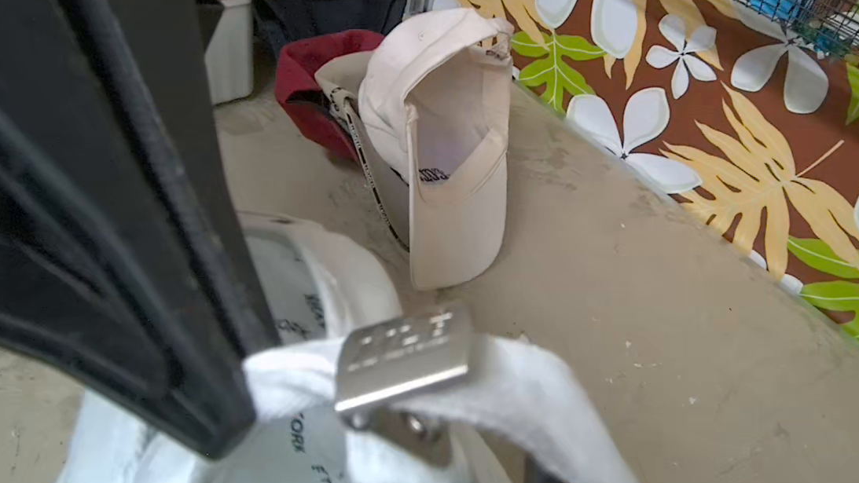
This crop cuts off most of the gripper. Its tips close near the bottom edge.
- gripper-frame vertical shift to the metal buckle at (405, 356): 2.9 centimetres up
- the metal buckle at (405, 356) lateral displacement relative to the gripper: 1.2 centimetres left
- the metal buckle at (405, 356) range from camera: 8.0 centimetres
